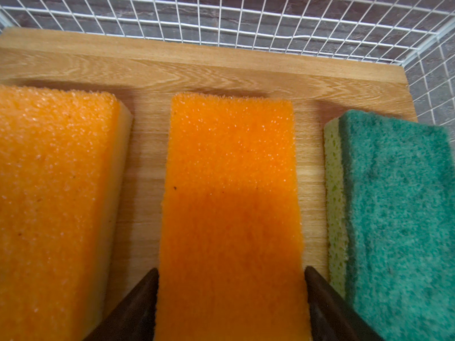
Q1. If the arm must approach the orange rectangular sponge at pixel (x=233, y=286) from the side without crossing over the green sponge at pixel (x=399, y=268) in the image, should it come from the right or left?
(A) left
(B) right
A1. A

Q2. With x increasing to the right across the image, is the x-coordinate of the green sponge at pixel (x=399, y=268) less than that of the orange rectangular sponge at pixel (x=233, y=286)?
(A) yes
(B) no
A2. B

